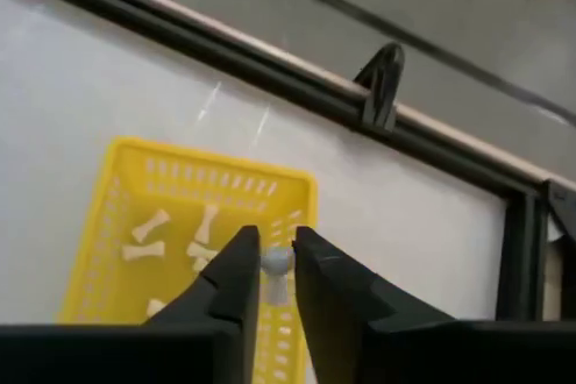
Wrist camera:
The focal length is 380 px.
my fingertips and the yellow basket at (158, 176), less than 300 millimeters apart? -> Yes.
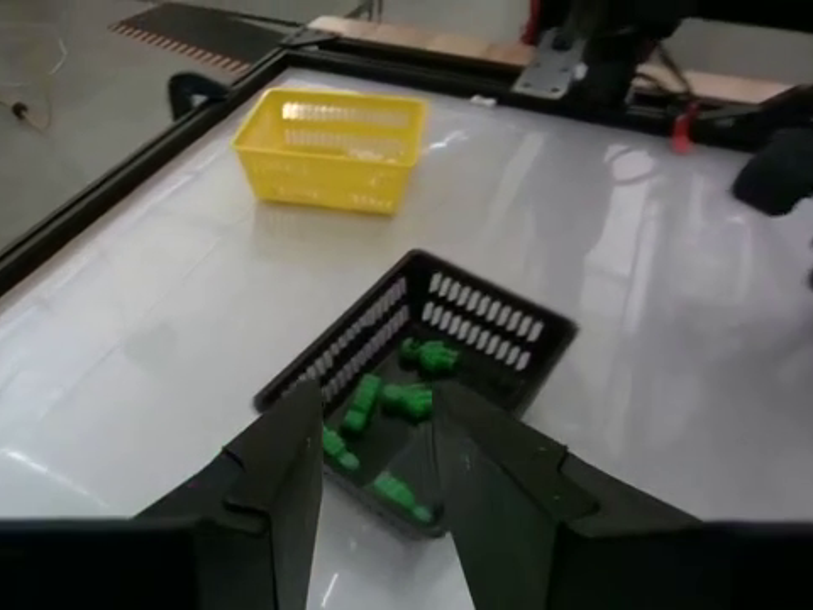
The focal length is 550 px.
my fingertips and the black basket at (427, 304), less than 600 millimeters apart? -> Yes.
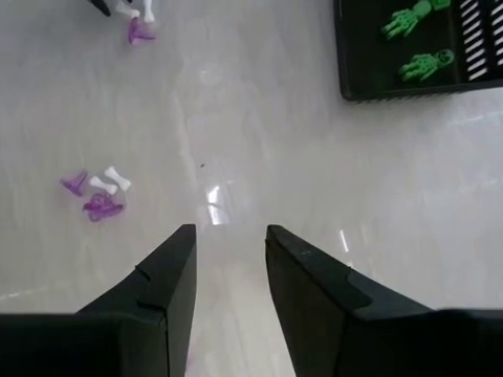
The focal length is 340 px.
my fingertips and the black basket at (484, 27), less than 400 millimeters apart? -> Yes.
